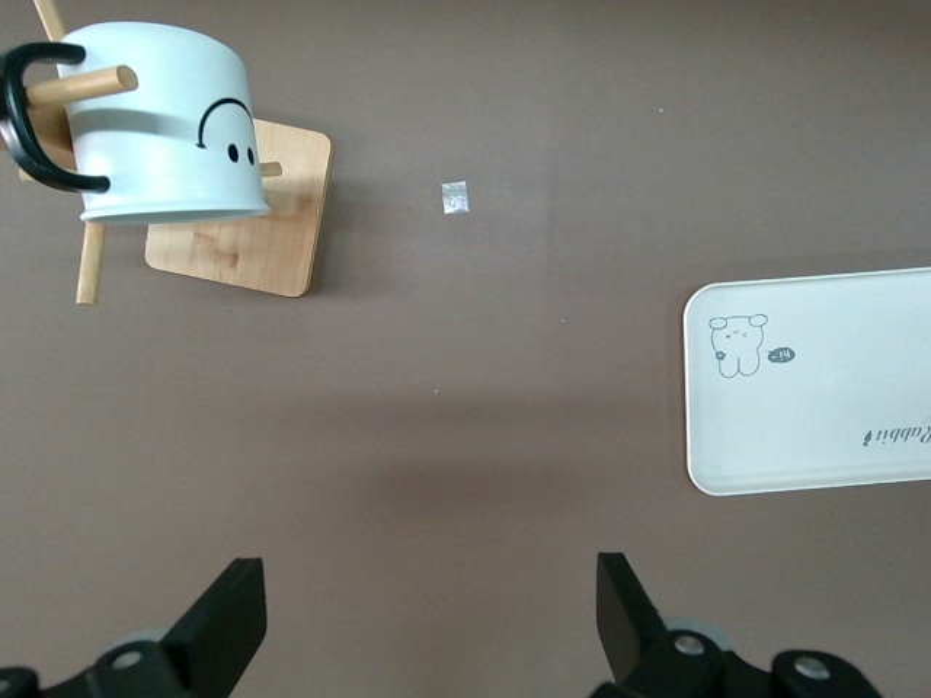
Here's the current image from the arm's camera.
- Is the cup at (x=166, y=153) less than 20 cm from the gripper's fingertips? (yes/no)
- No
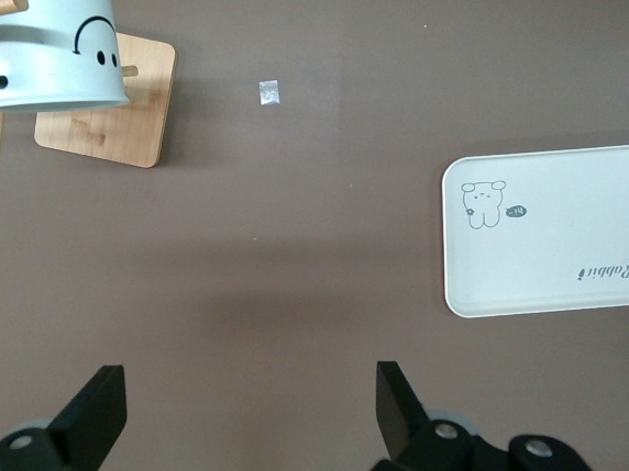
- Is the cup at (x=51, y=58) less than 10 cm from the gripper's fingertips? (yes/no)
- No
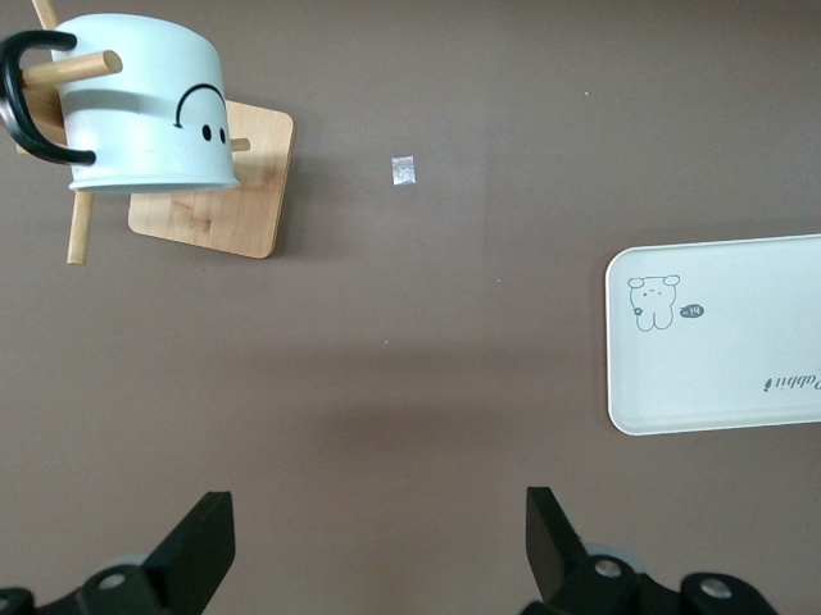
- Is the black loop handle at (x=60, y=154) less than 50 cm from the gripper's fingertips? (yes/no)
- Yes
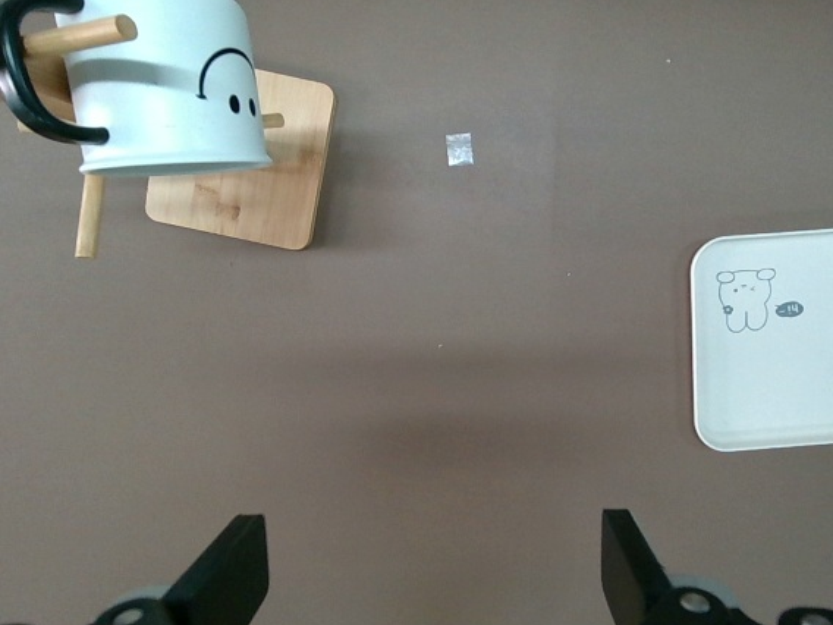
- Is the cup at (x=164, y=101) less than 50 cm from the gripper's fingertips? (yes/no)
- Yes
